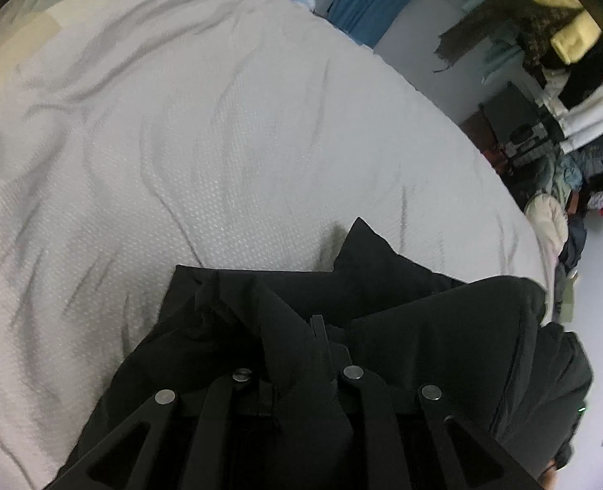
Prompt: From this vantage point, how far off is point [427, 222]?
Response: about 43.5cm

Prompt: From this vantage point, how far off is point [89, 368]?
Response: about 17.5cm

Prompt: From this vantage point, how far off is the light grey textured sheet at pixel [215, 144]?
Response: about 30.9cm

Prompt: From this vantage point, how far off is point [185, 49]?
Response: about 32.9cm

Prompt: From this vantage point, how far off is point [303, 181]?
Response: about 34.8cm

Prompt: From this vantage point, how far off is point [86, 372]?
Response: about 17.2cm

